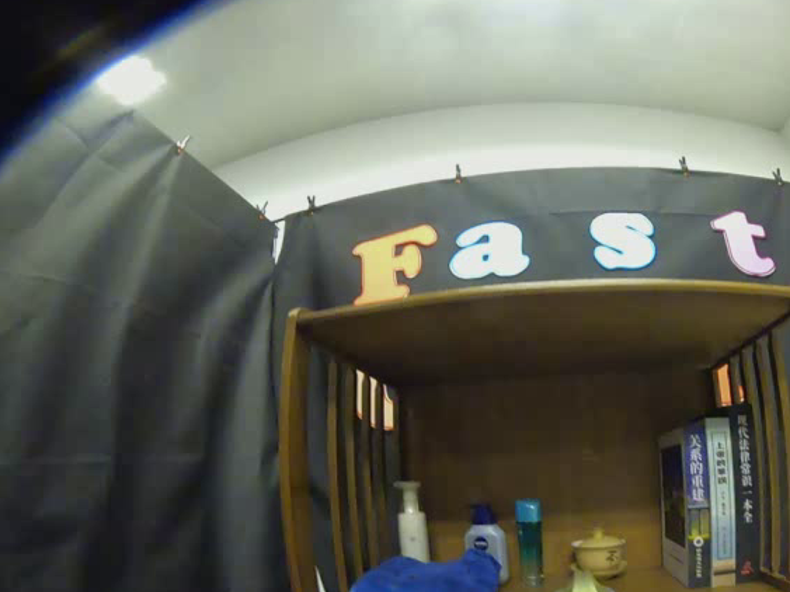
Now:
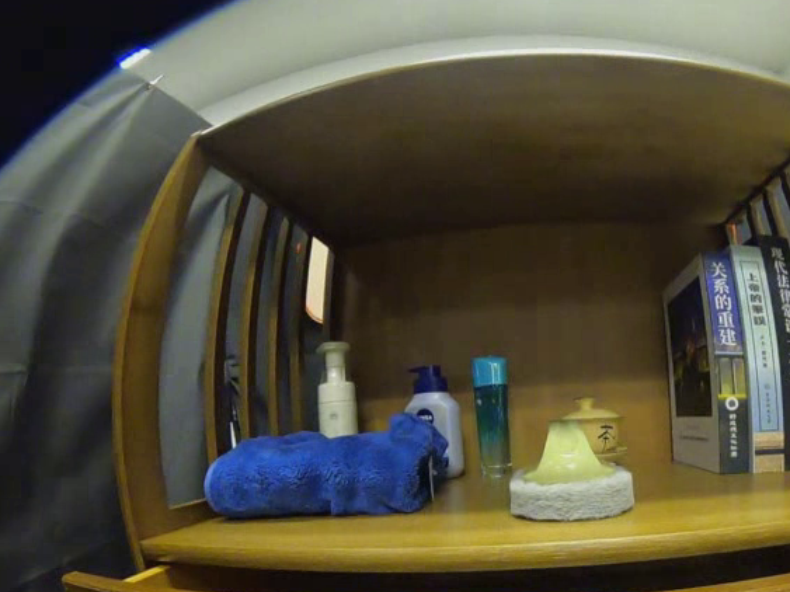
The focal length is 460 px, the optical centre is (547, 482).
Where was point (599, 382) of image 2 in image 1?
[609, 512]
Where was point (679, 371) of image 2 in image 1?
[667, 505]
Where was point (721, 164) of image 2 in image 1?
[706, 340]
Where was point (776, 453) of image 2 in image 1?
[730, 573]
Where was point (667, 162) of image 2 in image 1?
[662, 342]
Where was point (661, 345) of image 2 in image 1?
[656, 480]
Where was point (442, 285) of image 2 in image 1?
[488, 428]
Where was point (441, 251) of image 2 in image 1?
[485, 399]
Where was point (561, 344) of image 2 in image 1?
[580, 479]
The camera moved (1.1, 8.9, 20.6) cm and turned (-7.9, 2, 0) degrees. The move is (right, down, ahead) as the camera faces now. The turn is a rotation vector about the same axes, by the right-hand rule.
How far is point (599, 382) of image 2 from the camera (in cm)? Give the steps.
In image 1: (609, 512)
Lens distortion: too large to triangulate
Depth: about 56.8 cm
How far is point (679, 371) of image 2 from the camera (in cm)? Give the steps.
In image 1: (667, 505)
Lens distortion: too large to triangulate
Depth: about 49.7 cm
